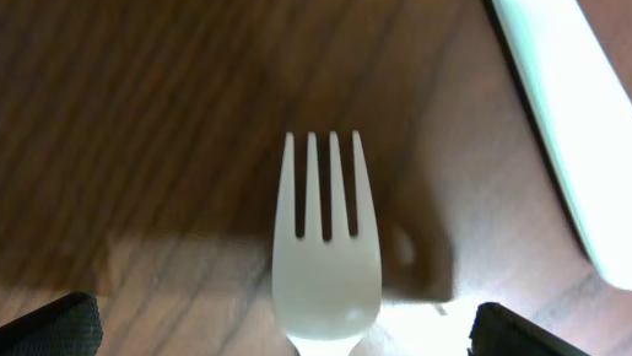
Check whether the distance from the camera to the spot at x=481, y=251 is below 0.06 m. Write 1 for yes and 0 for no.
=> 0
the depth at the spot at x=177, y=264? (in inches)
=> 4.0 in
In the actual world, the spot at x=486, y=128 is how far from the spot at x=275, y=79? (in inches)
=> 2.0 in
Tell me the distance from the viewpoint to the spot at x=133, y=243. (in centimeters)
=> 9.9 cm
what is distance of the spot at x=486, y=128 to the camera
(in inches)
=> 3.9 in
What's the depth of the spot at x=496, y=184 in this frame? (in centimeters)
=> 10.2 cm
